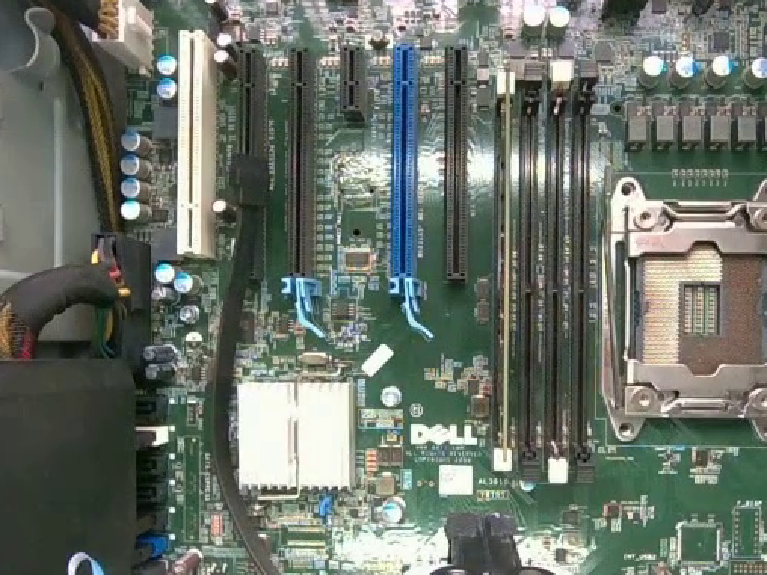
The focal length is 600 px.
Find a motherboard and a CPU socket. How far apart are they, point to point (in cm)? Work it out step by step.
Motherboard: pixel (554, 298), depth ≈ 23.2 cm
CPU socket: pixel (699, 272), depth ≈ 23.0 cm
Gap in the image plane ≈ 5.7 cm
Depth gap = 23.2 − 23.0 = 0.2 cm
Total distance = √(gap in the image plane² + depth gap²) = √(5.7² + 0.2²) = 5.7 cm
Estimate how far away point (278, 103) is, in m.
0.239
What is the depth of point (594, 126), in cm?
23.4
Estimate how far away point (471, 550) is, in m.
0.130
